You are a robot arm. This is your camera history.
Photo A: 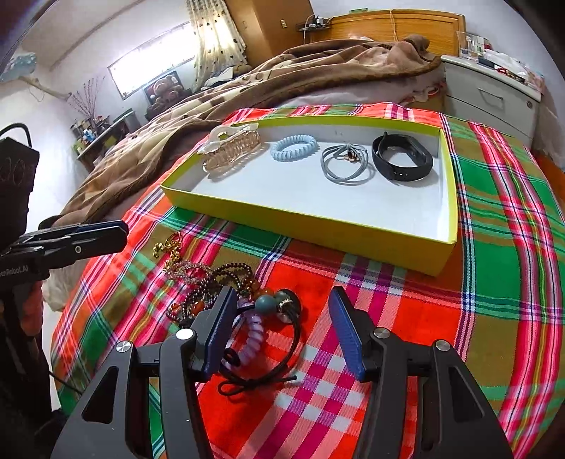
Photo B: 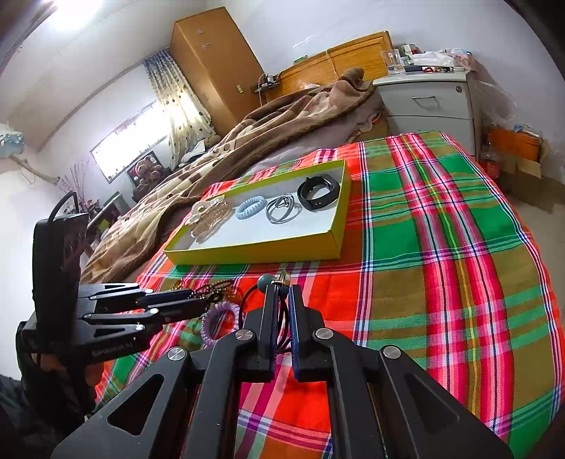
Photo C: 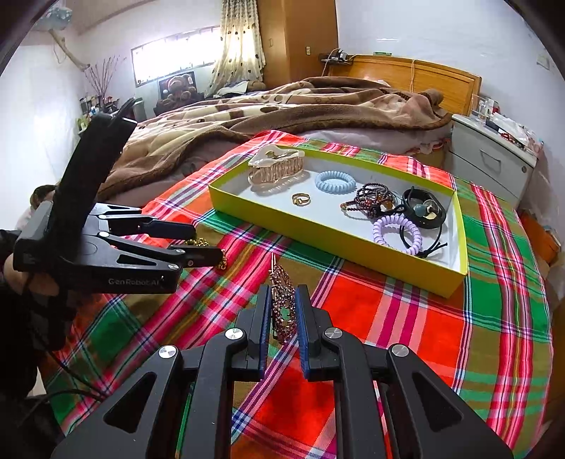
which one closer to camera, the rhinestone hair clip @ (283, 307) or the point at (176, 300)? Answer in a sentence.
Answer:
In this photo, of the rhinestone hair clip @ (283, 307) and the point at (176, 300), the one closer to the camera is the rhinestone hair clip @ (283, 307).
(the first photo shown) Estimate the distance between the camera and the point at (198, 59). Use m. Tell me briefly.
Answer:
The point at (198, 59) sits 1.634 m from the camera.
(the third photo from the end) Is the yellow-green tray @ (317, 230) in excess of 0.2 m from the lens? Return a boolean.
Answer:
false
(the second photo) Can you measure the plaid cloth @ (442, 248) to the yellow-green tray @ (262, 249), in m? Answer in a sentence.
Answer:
The Euclidean distance from the plaid cloth @ (442, 248) to the yellow-green tray @ (262, 249) measures 0.171 m.
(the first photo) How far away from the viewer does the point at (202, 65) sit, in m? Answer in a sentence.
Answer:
From the lens, the point at (202, 65) is about 1.715 m away.
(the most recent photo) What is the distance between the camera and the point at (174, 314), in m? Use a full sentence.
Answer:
The distance between the camera and the point at (174, 314) comes out to 0.160 m.
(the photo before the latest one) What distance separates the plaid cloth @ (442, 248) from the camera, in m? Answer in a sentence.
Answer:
In camera coordinates, the plaid cloth @ (442, 248) has a depth of 0.147 m.
